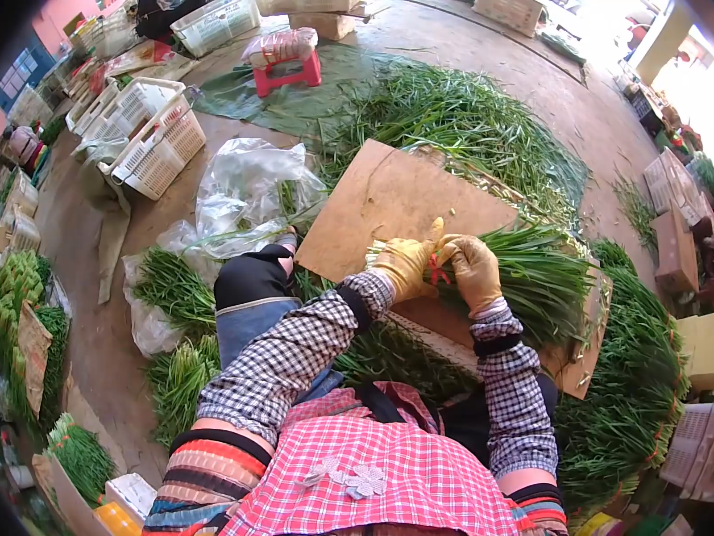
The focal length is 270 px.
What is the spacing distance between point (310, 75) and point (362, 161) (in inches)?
40.30

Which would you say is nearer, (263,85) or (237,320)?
(237,320)

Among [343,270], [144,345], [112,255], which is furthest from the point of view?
[112,255]

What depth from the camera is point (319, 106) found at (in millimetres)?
1165

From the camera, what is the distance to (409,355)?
75.7 cm

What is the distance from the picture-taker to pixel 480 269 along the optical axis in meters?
0.351

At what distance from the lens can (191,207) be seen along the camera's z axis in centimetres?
101.6

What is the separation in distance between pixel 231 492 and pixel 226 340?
0.311 metres

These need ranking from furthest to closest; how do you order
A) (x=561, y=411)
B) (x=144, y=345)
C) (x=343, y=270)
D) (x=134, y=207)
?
(x=134, y=207), (x=144, y=345), (x=561, y=411), (x=343, y=270)

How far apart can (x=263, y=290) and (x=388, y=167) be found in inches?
14.74

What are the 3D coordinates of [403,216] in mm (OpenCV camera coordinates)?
(94, -105, 544)

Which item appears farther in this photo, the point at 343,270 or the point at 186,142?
the point at 186,142

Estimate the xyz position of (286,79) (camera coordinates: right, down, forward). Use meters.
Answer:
(-0.379, -1.009, 1.177)

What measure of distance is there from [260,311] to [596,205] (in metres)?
1.741

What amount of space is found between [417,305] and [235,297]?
324 mm

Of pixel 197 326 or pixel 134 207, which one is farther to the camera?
pixel 134 207

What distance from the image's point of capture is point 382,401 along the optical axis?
36.8cm

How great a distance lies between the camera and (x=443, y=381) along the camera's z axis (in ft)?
2.631

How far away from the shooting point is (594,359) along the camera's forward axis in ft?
1.553

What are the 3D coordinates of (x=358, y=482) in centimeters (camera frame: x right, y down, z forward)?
(0.0, 17.0, 16.9)

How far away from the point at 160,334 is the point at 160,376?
0.773ft

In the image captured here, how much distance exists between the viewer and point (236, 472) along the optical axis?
0.151 m

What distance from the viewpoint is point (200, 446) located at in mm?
163
